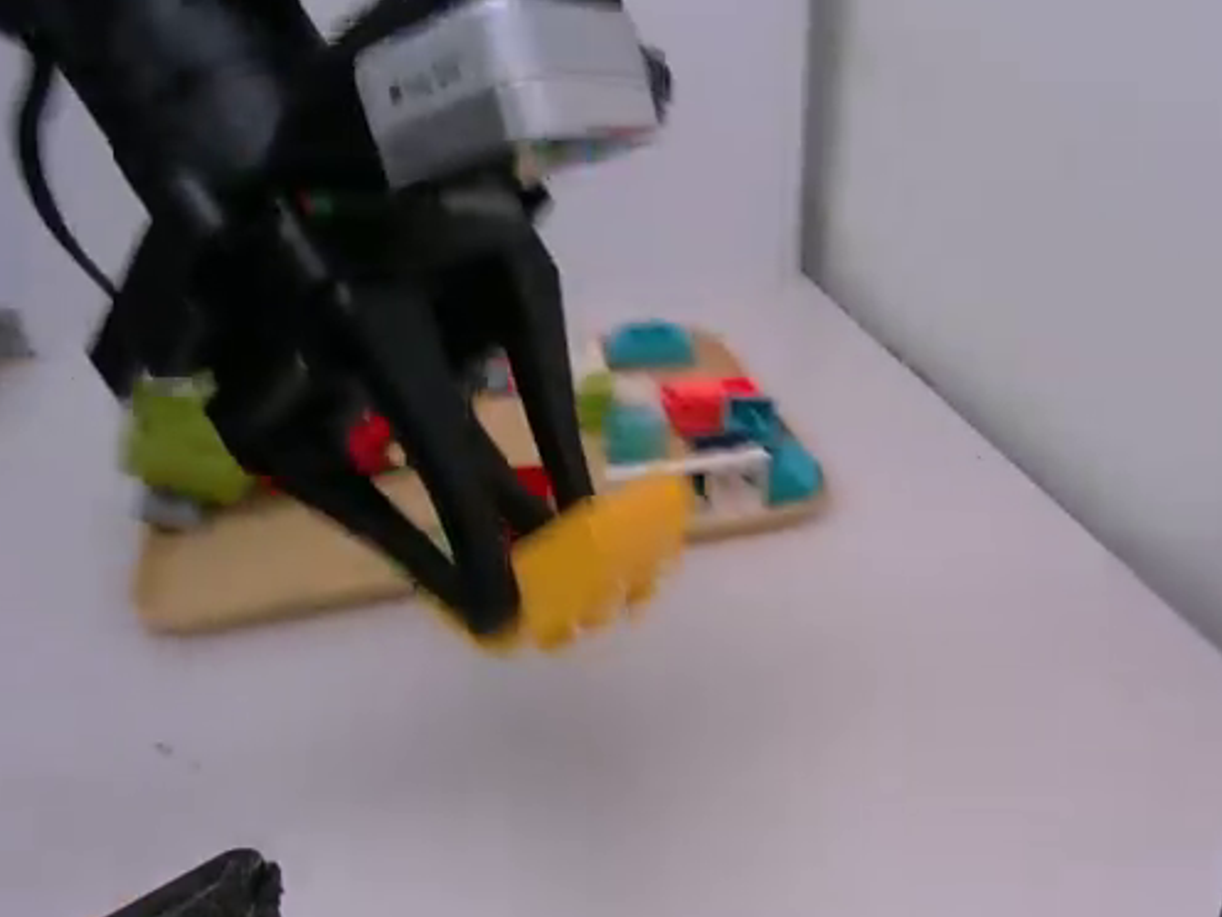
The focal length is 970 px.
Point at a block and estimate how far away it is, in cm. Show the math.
Location: (649, 343)
Edge pixels: (607, 345), (691, 345)
Size in pixels = 691 − 607 = 84 px
Real size ≈ 6.1 cm
Distance = focal length × real size ÷ size in pixels = 970 × 6.1 ÷ 84 = 70.4 cm
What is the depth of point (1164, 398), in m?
0.518
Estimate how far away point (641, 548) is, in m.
0.209
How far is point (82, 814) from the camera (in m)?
0.383
